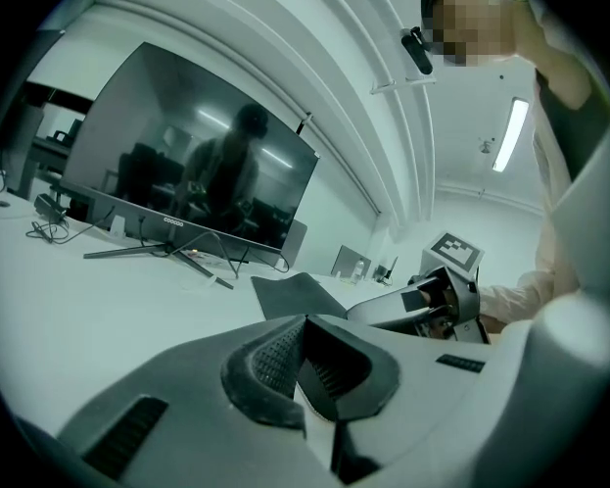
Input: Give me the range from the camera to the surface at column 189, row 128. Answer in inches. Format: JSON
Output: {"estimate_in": 8.6}
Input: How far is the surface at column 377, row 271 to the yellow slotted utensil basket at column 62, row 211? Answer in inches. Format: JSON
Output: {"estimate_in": null}
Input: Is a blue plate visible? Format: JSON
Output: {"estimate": false}
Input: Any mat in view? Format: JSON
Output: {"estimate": true}
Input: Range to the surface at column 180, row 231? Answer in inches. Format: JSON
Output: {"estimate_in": 13.0}
